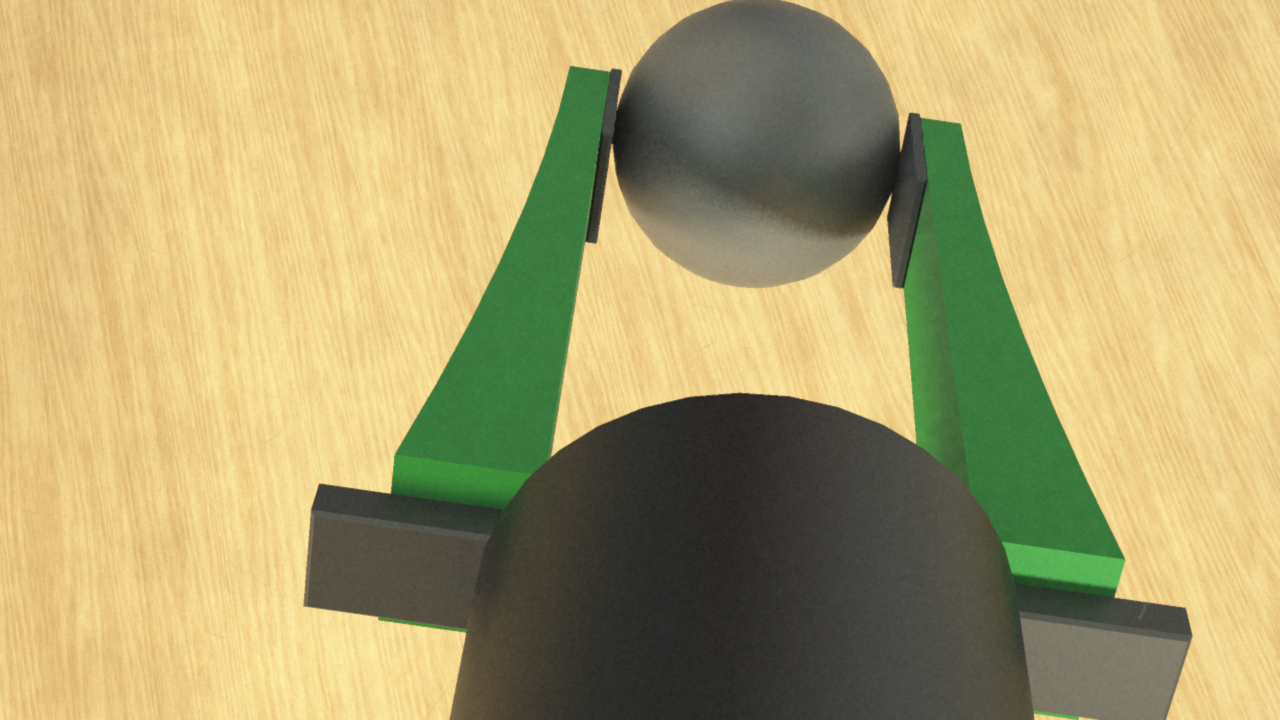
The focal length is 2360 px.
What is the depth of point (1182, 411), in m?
1.512
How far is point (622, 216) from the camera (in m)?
1.595
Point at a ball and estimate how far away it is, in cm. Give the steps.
Position in the image: (756, 143)
Opposite edges: (612, 144), (899, 144)
Apparent size = 899 - 612 = 287 px
Physical size ≈ 4.2 cm
Depth = focal length * physical size / apparent size = 2360 * 4.2 / 287 = 34.5 cm
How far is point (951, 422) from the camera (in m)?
0.277
